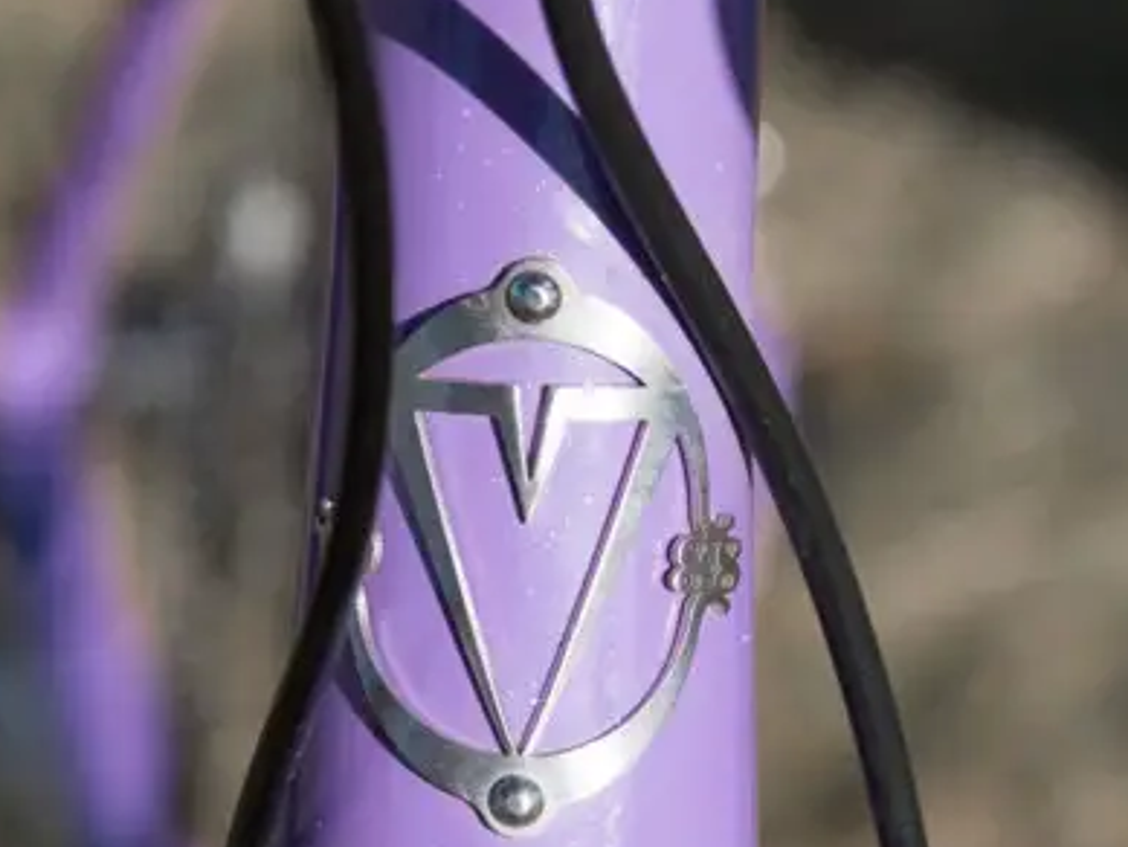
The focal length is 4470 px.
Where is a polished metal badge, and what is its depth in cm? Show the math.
Position in the image: (427, 514)
Endpoints: (526, 828), (561, 271)
Size in pixels = √((561 - 526)² + (828 - 271)²) = 558 px
Physical size ≈ 5.1 cm
Depth = focal length · physical size / size in pixels = 4470 · 5.1 / 558 = 40.9 cm
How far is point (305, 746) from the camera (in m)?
0.42
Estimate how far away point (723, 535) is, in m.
0.42
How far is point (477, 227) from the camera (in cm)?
40.6
